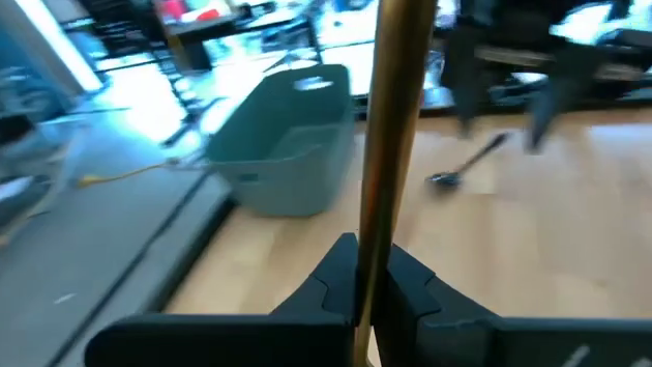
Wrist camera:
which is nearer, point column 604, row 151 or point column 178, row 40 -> point column 604, row 151
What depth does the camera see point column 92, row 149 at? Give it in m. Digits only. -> 3.04
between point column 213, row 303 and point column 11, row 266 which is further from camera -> point column 11, row 266
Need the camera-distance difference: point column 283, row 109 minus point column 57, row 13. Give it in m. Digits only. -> -3.04
